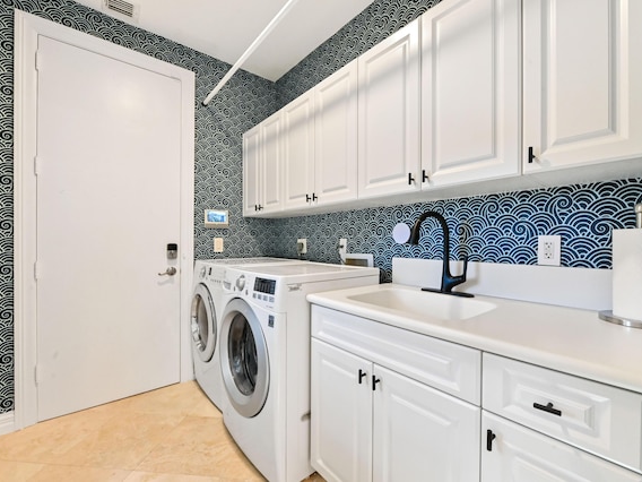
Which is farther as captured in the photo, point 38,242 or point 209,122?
point 209,122

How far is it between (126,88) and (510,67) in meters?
2.51

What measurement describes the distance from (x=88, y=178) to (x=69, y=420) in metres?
1.59

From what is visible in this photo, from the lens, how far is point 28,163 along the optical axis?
1.95 meters

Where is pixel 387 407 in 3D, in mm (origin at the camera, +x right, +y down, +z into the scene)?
(245, 612, 1100)

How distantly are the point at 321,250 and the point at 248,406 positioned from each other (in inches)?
49.1

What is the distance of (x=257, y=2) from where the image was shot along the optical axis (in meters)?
2.05

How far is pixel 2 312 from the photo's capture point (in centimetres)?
190

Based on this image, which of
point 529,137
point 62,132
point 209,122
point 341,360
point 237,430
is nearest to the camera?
point 529,137

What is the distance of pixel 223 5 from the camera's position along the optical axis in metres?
2.07

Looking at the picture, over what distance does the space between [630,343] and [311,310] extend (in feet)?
3.66

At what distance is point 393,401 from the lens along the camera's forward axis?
108 cm

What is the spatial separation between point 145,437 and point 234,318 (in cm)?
88

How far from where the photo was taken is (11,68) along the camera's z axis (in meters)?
1.91

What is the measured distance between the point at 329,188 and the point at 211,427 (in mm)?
1664

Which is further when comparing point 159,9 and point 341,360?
point 159,9

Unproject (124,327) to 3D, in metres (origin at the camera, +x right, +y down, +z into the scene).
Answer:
(-1.44, 0.64, 2.30)

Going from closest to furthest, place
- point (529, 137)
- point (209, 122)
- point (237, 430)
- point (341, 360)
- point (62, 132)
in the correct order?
1. point (529, 137)
2. point (341, 360)
3. point (237, 430)
4. point (62, 132)
5. point (209, 122)

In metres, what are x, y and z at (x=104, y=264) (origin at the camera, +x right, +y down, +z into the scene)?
(-1.53, 0.16, 2.21)

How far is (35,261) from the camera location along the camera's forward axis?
198 centimetres

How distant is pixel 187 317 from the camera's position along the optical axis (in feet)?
8.34

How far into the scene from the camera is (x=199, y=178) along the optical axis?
2.65 meters

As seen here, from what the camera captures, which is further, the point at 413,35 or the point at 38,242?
the point at 38,242
